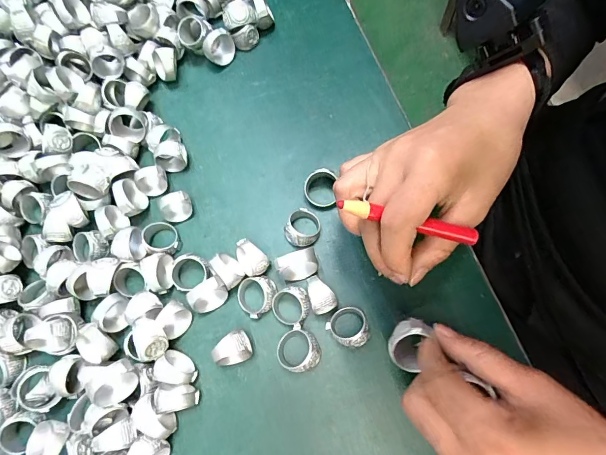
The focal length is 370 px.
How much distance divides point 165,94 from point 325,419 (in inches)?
11.17

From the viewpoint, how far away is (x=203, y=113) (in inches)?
12.29

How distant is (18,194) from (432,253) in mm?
305

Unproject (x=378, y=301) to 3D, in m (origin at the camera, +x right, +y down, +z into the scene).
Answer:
(0.051, 0.050, 0.251)

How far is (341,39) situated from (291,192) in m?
0.146

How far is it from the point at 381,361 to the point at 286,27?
28.4 centimetres

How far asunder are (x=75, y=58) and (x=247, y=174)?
0.565 ft

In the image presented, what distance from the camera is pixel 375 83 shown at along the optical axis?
0.986ft

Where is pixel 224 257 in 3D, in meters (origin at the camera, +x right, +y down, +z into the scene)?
(-0.055, 0.021, 0.260)

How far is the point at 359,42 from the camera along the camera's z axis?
0.313 meters

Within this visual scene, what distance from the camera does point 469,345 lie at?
186 mm

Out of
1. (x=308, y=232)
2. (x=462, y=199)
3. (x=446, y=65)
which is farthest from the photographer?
(x=446, y=65)

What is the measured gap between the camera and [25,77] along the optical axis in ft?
0.932

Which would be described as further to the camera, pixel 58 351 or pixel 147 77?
pixel 147 77

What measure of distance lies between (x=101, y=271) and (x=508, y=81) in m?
0.286

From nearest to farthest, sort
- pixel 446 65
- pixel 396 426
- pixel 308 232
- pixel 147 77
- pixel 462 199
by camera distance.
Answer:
pixel 462 199
pixel 396 426
pixel 308 232
pixel 147 77
pixel 446 65

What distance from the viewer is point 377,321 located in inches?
9.70

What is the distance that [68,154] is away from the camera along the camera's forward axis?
0.290 meters

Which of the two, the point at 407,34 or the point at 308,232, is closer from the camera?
the point at 308,232

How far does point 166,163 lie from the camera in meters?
0.293

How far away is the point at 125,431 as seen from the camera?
227 millimetres

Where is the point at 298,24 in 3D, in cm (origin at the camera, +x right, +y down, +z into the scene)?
(-0.4, -17.9, 32.7)

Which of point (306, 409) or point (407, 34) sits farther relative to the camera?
point (407, 34)
